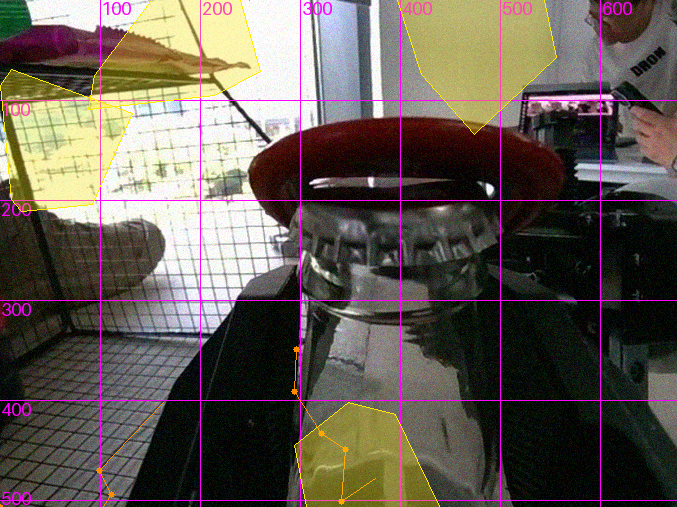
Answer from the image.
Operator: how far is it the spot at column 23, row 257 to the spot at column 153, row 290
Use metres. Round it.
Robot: around 0.13 m
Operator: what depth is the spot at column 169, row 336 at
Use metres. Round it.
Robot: around 0.40 m
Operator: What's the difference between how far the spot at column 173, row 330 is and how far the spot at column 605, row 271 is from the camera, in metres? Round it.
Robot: around 0.27 m
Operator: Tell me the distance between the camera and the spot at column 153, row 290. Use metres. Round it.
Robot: around 0.50 m
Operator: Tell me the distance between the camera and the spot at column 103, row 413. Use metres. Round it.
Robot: around 0.31 m
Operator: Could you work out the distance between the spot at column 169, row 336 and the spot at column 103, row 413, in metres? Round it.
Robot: around 0.10 m
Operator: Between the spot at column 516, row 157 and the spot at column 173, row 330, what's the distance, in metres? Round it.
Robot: around 0.40 m
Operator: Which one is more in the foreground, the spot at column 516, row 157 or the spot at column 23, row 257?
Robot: the spot at column 516, row 157
